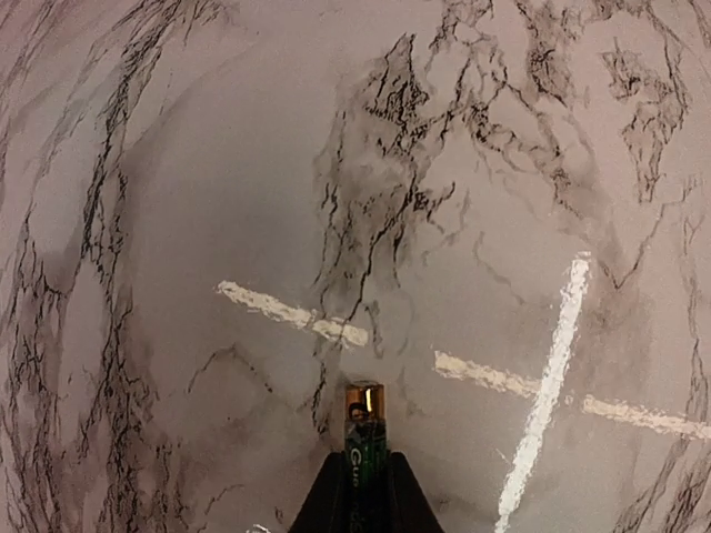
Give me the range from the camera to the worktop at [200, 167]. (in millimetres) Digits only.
116
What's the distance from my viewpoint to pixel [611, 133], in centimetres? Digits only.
10.4
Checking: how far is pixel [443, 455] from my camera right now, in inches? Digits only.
3.7
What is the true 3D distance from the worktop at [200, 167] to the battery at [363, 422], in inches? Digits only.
3.8
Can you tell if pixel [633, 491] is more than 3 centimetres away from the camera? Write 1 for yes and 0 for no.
1
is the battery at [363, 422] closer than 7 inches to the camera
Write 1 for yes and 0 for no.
1
